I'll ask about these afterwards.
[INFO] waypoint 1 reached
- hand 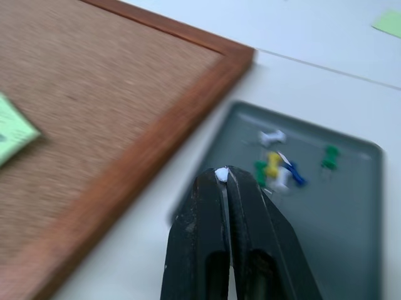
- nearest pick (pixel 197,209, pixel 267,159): pixel 197,209
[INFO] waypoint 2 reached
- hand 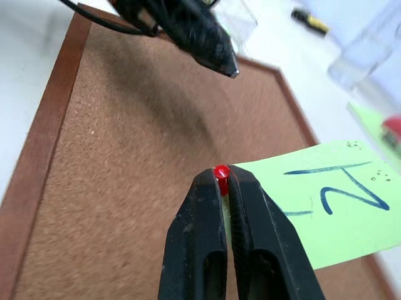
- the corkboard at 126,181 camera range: 0.171 m
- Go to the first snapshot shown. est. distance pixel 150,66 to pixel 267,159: 0.105 m
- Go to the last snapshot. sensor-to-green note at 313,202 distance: 0.121 m
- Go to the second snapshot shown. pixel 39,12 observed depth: 0.262 m
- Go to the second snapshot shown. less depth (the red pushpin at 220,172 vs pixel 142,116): the red pushpin at 220,172
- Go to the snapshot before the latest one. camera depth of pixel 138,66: 0.178 m
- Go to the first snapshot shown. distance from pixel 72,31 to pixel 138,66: 0.074 m
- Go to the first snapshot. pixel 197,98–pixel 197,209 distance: 0.106 m
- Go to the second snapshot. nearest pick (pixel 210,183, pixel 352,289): pixel 210,183
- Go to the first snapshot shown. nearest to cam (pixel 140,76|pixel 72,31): pixel 140,76
